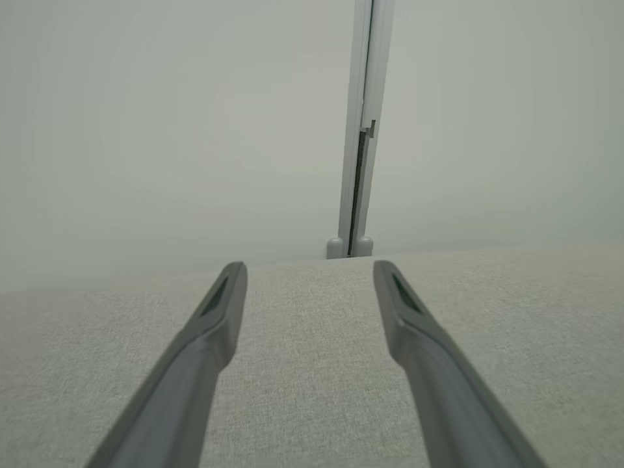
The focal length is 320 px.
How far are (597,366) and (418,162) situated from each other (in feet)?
1.786

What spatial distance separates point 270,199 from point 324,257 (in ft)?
0.664

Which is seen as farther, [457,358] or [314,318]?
[314,318]

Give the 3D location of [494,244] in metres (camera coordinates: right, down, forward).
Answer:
(0.500, 0.029, 0.857)

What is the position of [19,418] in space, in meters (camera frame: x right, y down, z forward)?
(-0.203, 0.128, 0.209)

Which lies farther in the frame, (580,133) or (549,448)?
(580,133)

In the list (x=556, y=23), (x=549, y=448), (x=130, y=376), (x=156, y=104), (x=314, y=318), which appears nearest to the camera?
(x=549, y=448)

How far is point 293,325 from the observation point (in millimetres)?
297

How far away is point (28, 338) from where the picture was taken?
286mm

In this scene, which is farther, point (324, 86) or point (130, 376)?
point (324, 86)

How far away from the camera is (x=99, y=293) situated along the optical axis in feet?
1.174

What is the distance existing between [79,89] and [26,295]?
0.377 meters

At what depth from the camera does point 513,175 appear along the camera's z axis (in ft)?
2.536

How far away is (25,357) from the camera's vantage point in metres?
0.262

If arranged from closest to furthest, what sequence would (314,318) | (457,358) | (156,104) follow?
1. (457,358)
2. (314,318)
3. (156,104)

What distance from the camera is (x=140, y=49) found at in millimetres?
542

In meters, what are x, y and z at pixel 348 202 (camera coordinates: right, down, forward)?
(0.086, -0.073, 0.741)

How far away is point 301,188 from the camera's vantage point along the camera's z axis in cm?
70.2

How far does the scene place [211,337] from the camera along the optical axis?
7.3 cm

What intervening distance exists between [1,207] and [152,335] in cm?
57.6

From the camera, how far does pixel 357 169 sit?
2.366ft

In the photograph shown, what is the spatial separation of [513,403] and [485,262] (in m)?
0.240

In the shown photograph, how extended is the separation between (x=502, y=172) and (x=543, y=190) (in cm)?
14.8
